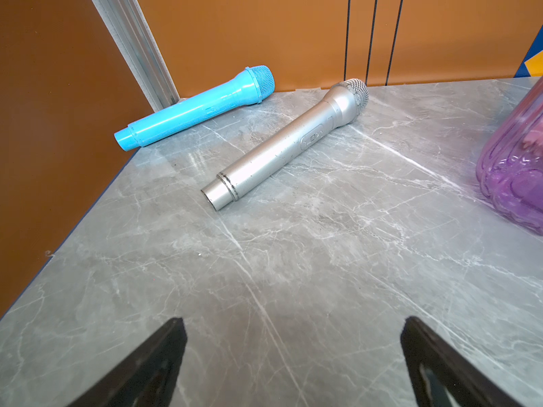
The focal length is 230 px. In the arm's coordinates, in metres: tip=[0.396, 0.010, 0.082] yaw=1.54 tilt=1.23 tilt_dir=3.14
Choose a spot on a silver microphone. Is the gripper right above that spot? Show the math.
Silver microphone: at (344, 100)
Going straight down, the gripper lands at: (304, 363)
Gap right in the image: about 0.058 m
Gap up in the image: about 0.242 m
Image right, in the arm's axes = (cos(yaw), sin(yaw)) = (cos(1.54), sin(1.54)) = (0.031, 1.000)
Image up, in the arm's axes = (-sin(yaw), cos(yaw)) = (-1.000, 0.031)
Move = gap right * image right + gap up * image up = 0.058 * (0.031, 1.000) + 0.242 * (-1.000, 0.031) = (-0.240, 0.066) m
New position = tip + move = (0.396, 0.010) + (-0.240, 0.066) = (0.156, 0.076) m
Length of the move = sqrt((-0.240)^2 + 0.066^2) = 0.249 m
Lined up (within 0.02 m)? 0.249 >= 0.02, so no
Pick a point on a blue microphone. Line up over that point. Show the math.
Blue microphone: at (251, 87)
Going straight down, the gripper lands at: (304, 363)
Gap right in the image: about -0.067 m
Gap up in the image: about 0.320 m
Image right, in the arm's axes = (cos(yaw), sin(yaw)) = (cos(1.54), sin(1.54)) = (0.031, 1.000)
Image up, in the arm's axes = (-sin(yaw), cos(yaw)) = (-1.000, 0.031)
Move = gap right * image right + gap up * image up = -0.067 * (0.031, 1.000) + 0.320 * (-1.000, 0.031) = (-0.322, -0.057) m
New position = tip + move = (0.396, 0.010) + (-0.322, -0.057) = (0.074, -0.047) m
Length of the move = sqrt((-0.322)^2 + (-0.057)^2) = 0.327 m
Lined up already (within 0.02 m)? 0.327 >= 0.02, so no
